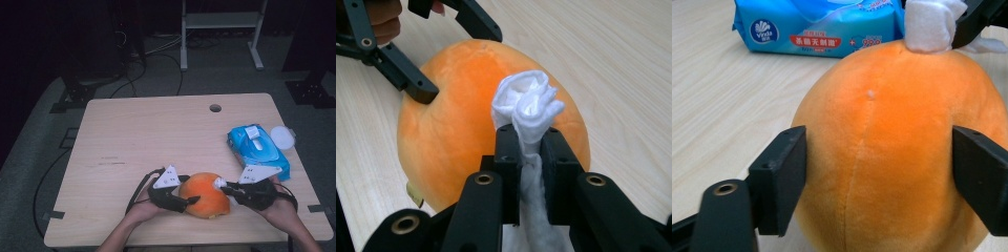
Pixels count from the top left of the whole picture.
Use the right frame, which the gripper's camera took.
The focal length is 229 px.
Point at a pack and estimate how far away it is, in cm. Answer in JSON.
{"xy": [819, 26], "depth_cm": 25.7}
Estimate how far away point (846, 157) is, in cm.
7.9
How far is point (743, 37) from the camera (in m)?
0.281
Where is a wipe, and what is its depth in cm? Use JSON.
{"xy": [928, 24], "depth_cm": 11.1}
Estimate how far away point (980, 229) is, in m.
0.088
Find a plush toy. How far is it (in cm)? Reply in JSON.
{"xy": [887, 146], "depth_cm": 7.8}
